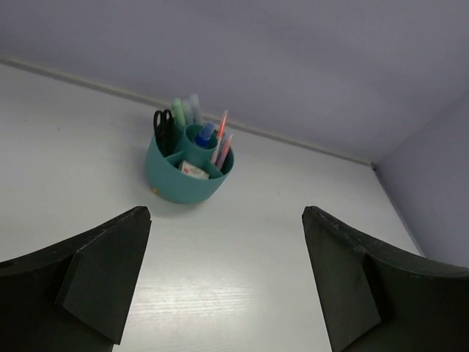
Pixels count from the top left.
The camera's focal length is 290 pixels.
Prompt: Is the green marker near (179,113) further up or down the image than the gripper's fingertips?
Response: In the image, the green marker near (179,113) appears further up.

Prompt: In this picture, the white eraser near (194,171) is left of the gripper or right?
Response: The answer is left.

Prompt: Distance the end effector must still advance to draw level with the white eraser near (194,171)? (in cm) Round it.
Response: Close to 23 centimeters.

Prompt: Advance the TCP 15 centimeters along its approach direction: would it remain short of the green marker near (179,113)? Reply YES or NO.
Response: YES

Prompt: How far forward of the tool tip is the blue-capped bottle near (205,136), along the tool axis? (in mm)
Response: 276 millimeters in the pointing direction.

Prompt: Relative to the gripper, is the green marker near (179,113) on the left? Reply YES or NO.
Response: YES

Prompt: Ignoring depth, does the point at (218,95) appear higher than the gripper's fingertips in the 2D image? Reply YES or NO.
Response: YES.

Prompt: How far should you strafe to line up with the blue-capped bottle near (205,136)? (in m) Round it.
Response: Maybe 0.04 meters left.

